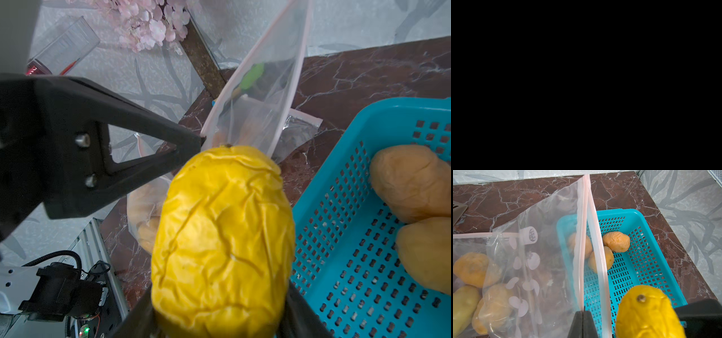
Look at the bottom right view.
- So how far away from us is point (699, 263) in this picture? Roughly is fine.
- 54 cm.
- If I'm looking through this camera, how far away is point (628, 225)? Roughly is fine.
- 38 cm.
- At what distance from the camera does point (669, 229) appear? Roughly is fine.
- 53 cm.
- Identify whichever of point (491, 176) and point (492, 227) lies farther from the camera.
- Point (491, 176).
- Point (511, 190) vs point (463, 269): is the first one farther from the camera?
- Yes.
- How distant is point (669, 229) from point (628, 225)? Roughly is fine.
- 28 cm.
